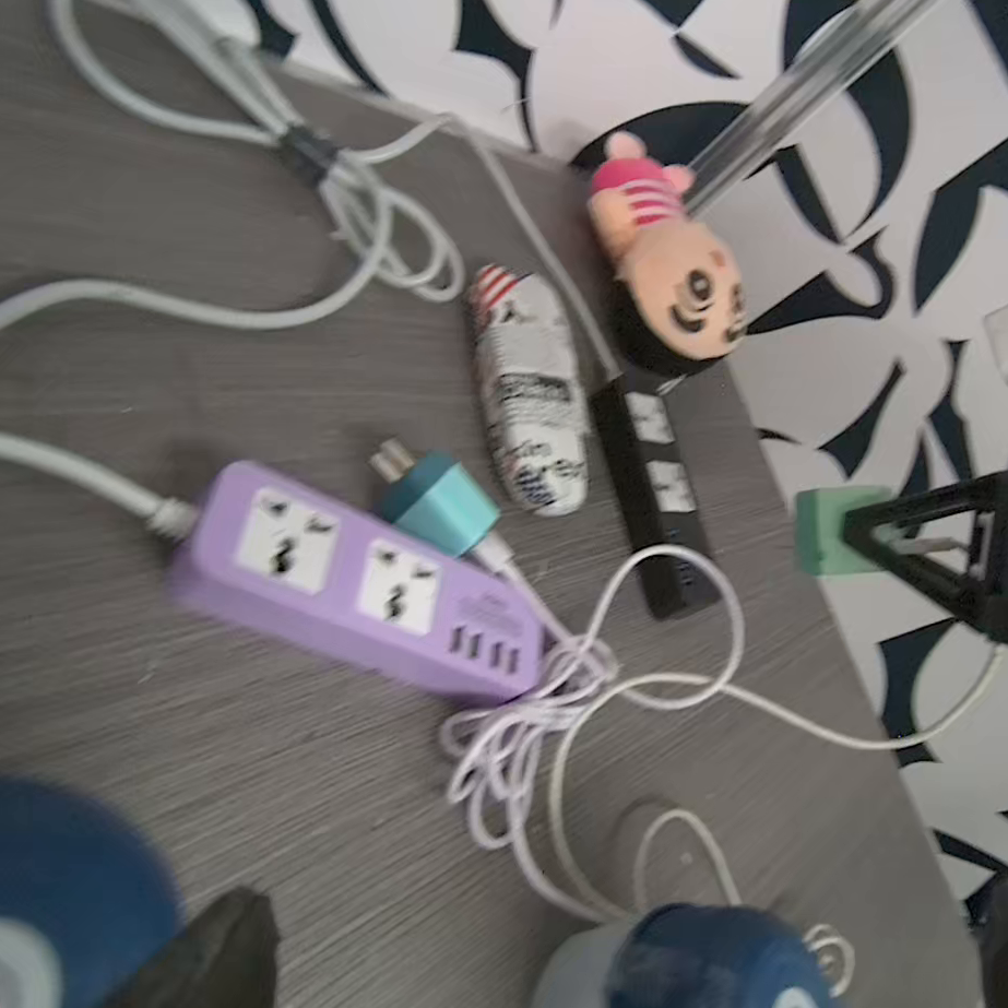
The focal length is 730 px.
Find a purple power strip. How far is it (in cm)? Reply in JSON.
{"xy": [289, 565], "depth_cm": 28.9}
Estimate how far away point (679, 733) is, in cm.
47.1
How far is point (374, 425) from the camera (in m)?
0.39
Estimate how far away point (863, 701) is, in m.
0.67
